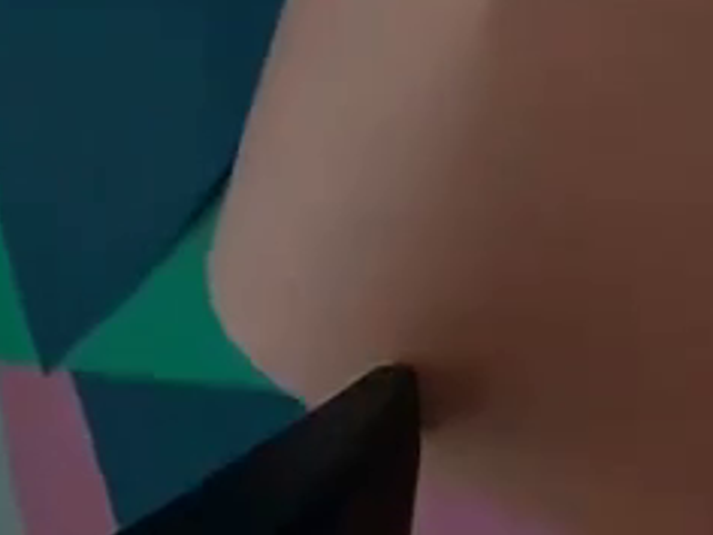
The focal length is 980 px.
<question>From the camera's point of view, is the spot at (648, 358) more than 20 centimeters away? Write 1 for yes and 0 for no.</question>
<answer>0</answer>
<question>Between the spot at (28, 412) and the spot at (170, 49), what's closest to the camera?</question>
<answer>spot at (170, 49)</answer>
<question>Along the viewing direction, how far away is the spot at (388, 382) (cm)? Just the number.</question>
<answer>9.6</answer>
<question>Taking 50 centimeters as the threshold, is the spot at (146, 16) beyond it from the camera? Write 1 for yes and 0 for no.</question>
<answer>0</answer>
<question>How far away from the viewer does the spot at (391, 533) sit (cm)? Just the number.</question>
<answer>9.0</answer>
